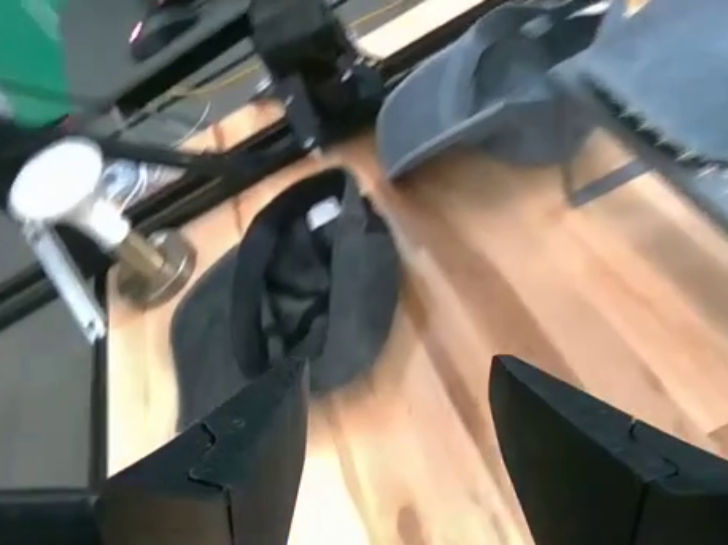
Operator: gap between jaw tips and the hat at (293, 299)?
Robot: 0.397 m
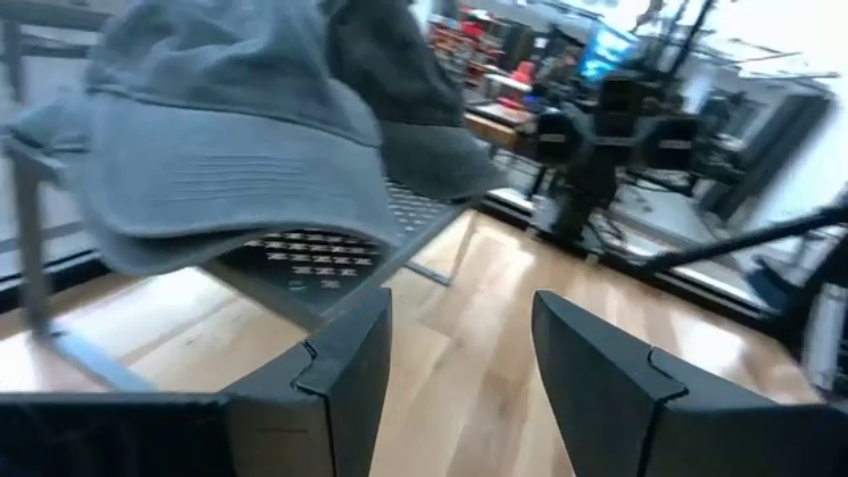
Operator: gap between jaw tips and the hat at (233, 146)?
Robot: 0.154 m
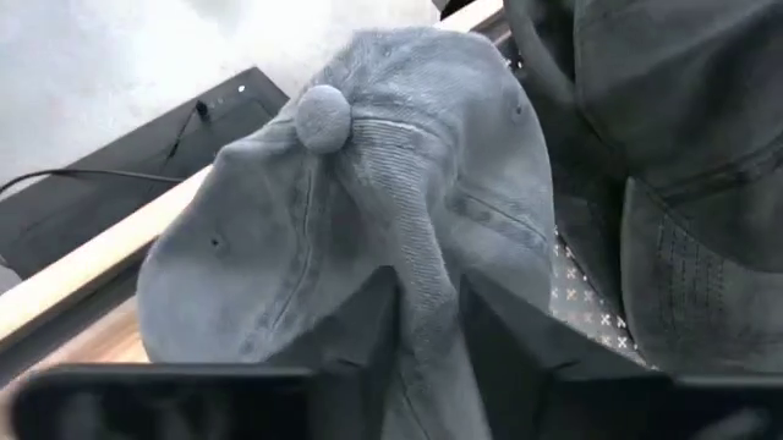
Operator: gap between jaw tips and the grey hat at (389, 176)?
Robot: 0.035 m
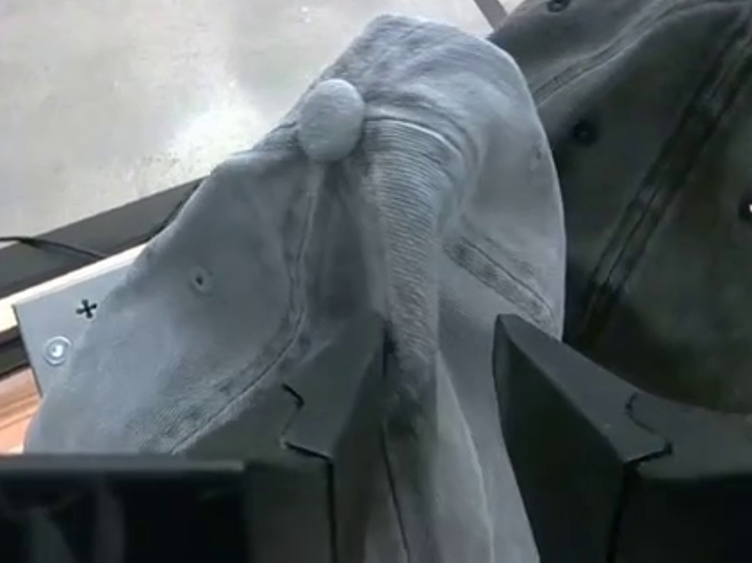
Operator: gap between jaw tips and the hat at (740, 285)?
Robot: 0.138 m
